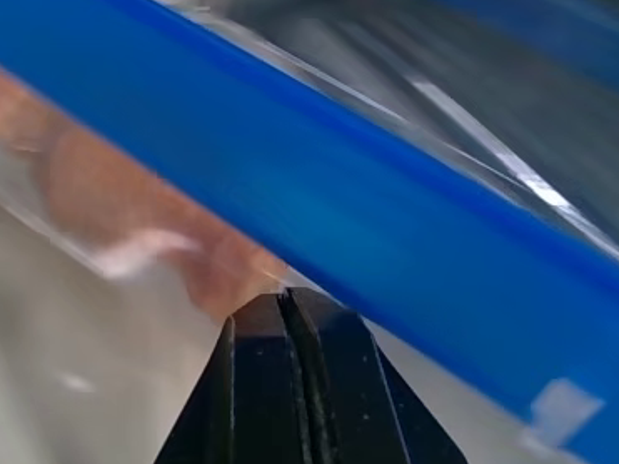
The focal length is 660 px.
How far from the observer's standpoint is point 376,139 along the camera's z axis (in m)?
0.088

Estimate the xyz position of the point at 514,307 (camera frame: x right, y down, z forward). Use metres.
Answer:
(0.026, 0.010, 0.085)

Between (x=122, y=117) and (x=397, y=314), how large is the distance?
0.170 feet

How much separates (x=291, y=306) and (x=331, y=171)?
19 millimetres

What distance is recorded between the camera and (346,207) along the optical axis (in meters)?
0.090

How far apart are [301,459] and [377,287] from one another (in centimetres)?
3.5

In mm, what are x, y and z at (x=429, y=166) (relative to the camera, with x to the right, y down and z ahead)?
(15, -8, 86)

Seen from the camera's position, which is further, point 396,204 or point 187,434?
point 396,204

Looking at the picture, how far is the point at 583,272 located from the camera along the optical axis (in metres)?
0.081

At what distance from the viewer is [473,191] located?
0.085 meters

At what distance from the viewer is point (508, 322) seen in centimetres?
8.5

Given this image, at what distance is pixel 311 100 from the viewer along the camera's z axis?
8.9cm

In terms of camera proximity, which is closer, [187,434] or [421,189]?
[187,434]

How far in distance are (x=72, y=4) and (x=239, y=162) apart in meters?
0.037

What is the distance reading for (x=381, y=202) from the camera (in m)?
0.088

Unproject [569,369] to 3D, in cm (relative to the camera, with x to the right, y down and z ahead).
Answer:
(3.2, 1.7, 8.4)

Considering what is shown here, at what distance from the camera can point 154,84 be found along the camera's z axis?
97 millimetres

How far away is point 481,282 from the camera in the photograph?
85mm

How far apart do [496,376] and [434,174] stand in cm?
2.8
